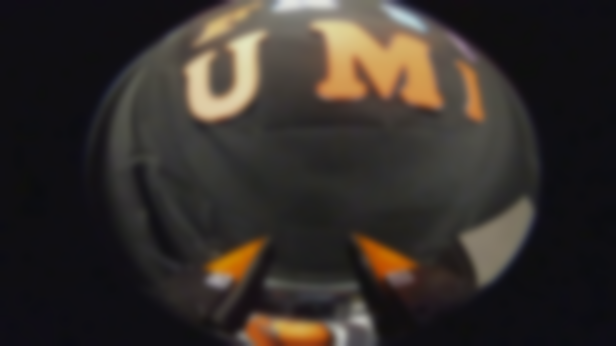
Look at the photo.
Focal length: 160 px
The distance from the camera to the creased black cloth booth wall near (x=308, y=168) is 0.404 meters.
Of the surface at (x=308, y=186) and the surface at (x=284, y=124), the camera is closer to the surface at (x=284, y=124).
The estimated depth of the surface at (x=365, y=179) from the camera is 0.405 meters.
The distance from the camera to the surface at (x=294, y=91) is 0.318 meters.
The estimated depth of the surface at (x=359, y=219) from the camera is 0.460 meters.
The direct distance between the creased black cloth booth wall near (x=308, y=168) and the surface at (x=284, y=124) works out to 0.143 meters.
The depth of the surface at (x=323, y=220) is 0.471 meters.
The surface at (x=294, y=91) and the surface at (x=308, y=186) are 0.288 meters apart.
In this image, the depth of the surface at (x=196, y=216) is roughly 0.535 meters.
